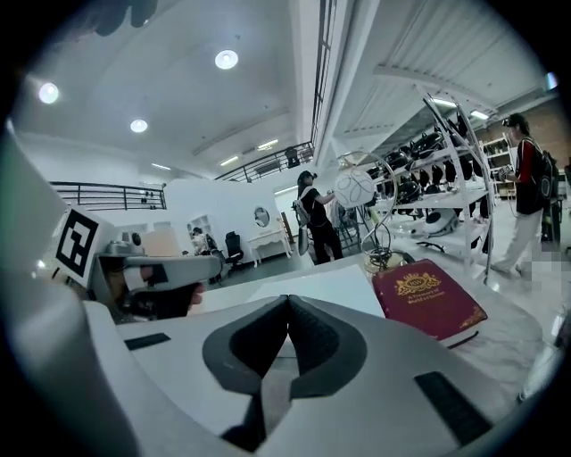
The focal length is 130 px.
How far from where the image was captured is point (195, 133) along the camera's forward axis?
457.3 cm

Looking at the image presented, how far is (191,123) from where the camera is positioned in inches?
155.02

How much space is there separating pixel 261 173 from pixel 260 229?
116.33 inches

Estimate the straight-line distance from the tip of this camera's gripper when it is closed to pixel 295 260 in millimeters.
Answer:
3090

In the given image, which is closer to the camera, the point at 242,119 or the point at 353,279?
the point at 353,279

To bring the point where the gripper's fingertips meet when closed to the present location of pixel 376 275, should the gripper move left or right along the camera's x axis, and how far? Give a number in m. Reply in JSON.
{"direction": "right", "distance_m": 0.231}

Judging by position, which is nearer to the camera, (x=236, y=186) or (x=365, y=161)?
(x=365, y=161)

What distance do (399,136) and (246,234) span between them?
3893 mm

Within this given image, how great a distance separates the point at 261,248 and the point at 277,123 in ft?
21.278

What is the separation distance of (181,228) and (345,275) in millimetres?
5237

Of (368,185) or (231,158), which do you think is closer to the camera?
(368,185)

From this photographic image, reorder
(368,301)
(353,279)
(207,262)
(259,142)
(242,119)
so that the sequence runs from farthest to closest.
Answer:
(259,142) → (242,119) → (353,279) → (368,301) → (207,262)

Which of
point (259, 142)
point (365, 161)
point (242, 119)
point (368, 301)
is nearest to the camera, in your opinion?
point (368, 301)

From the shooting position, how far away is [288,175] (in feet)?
16.551

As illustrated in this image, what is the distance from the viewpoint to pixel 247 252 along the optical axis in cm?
381.5

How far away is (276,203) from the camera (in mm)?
3745

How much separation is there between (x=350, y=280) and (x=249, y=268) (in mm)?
3648

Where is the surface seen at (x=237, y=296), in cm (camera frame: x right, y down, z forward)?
(-23.4, 30.5, 55.8)

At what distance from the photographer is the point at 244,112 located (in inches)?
181.06

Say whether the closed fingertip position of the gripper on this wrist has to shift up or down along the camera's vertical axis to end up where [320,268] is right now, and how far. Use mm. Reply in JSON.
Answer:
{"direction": "down", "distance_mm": 125}

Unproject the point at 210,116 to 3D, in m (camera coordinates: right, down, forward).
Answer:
(-3.230, -4.678, 4.060)

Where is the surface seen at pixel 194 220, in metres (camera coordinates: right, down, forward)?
(-2.979, -0.325, 3.758)

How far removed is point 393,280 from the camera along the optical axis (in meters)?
0.250

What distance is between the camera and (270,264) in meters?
3.391

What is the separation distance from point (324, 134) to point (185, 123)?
5523mm

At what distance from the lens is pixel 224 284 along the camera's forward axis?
113.46 inches

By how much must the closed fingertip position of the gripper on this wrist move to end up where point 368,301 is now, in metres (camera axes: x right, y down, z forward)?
(0.161, 0.085, 0.115)
